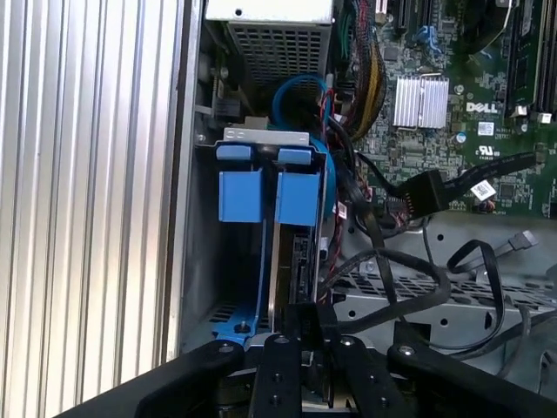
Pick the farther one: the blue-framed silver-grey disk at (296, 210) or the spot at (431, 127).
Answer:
The spot at (431, 127)
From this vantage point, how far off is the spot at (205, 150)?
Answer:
About 0.18 m
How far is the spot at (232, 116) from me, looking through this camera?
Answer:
About 0.19 m
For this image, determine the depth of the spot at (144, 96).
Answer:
About 0.34 m
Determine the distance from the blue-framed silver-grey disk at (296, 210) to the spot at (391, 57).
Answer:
About 0.20 m
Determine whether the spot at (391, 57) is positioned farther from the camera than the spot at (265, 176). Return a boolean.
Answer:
True
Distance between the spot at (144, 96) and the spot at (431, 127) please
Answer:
About 0.28 m
